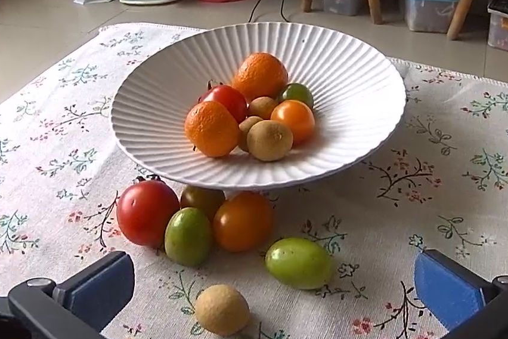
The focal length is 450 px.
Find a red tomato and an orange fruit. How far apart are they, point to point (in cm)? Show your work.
Red tomato: pixel (146, 205), depth ≈ 23.9 cm
Orange fruit: pixel (210, 124), depth ≈ 26.2 cm
Offset across the image ≈ 5.6 cm
Depth offset = 26.2 − 23.9 = 2.3 cm
Total distance = √(offset across the image² + depth offset²) = √(5.6² + 2.3²) = 6.1 cm
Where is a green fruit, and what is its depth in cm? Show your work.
Pixel: (302, 264)
Opposite edges: (269, 248), (330, 278)
Size in pixels = √((330 − 269)² + (278 − 248)²) = 68 px
Real size ≈ 3.4 cm
Depth = focal length × real size ÷ size in pixels = 450 × 3.4 ÷ 68 = 22.5 cm
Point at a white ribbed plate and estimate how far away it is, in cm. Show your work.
Pixel: (355, 86)
Opposite edges: (112, 106), (403, 106)
Size in pixels = 403 − 112 = 291 px
Real size ≈ 19.7 cm
Depth = focal length × real size ÷ size in pixels = 450 × 19.7 ÷ 291 = 30.5 cm
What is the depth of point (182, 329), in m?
0.211
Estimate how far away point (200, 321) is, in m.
0.200
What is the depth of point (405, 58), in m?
1.049
